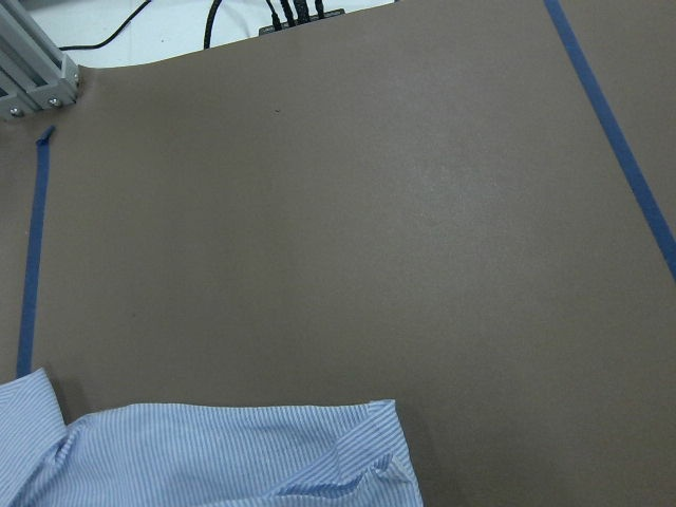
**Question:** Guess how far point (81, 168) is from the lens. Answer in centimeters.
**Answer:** That's 36.5 centimeters.

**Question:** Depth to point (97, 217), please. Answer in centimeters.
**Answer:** 34.6 centimeters, roughly.

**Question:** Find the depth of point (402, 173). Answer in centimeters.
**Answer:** Estimated at 32.5 centimeters.

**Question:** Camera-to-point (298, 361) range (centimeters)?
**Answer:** Point (298, 361) sits about 28.5 centimeters away.

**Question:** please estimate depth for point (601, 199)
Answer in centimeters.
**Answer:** Depth: 29.8 centimeters.

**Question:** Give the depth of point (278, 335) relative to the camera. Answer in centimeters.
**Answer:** I'd estimate 29.3 centimeters.

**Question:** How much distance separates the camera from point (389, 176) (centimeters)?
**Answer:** About 32.5 centimeters from the camera.

